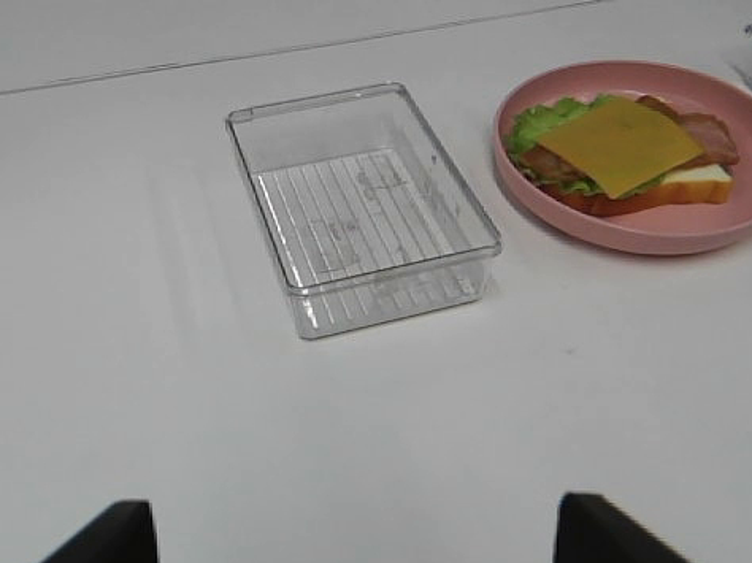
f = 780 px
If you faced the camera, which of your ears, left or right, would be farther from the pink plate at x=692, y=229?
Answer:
Right.
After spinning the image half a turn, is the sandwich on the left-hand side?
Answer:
Yes.
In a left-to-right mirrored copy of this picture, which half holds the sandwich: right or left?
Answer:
Left.
